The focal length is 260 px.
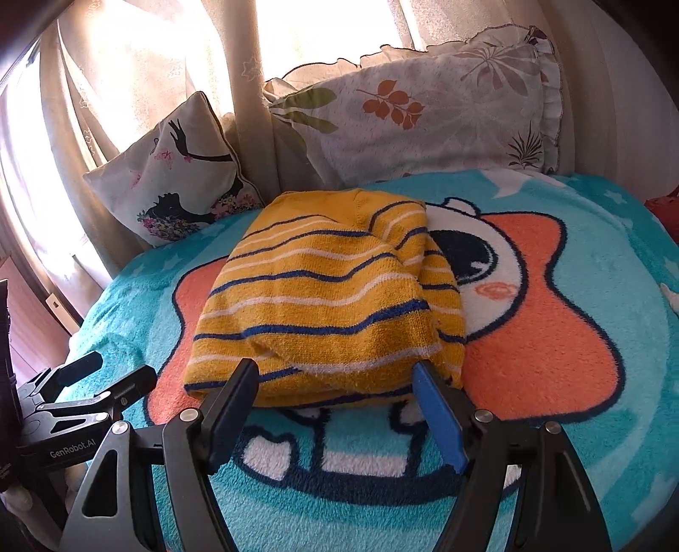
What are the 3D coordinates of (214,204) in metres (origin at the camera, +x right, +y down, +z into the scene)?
(-0.225, -0.163, 0.430)

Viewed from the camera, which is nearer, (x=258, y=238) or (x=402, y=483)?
(x=402, y=483)

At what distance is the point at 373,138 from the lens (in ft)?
1.097

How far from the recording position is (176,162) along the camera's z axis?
1.090 feet

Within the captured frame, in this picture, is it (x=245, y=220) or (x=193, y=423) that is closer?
(x=193, y=423)

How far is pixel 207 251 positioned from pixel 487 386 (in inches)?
17.16

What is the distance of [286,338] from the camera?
14.2 cm

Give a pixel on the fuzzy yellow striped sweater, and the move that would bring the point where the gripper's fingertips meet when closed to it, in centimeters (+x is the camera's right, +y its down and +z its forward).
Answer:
(331, 306), offset (-0.3, -2.8, 2.4)

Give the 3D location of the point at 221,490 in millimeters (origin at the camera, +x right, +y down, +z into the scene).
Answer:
(-79, 139, 129)

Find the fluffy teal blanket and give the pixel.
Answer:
[594,446]

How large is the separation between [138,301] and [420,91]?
1.835ft

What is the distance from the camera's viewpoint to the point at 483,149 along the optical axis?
30.9 cm

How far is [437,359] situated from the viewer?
11.5cm

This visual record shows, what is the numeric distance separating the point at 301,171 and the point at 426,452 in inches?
18.62

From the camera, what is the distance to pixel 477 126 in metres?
0.282

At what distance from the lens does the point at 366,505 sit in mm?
110

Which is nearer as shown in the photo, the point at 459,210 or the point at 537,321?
the point at 537,321

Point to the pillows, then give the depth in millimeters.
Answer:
[425, 111], 283 millimeters

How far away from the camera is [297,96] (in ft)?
0.982

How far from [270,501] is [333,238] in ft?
0.616
